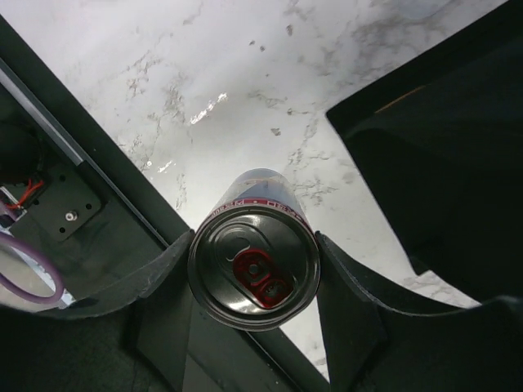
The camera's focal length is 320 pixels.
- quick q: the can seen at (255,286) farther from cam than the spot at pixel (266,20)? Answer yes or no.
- no
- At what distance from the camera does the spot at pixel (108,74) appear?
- 0.334 m
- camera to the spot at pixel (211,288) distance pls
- 0.124 m
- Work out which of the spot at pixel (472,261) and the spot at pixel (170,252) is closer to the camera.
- the spot at pixel (170,252)
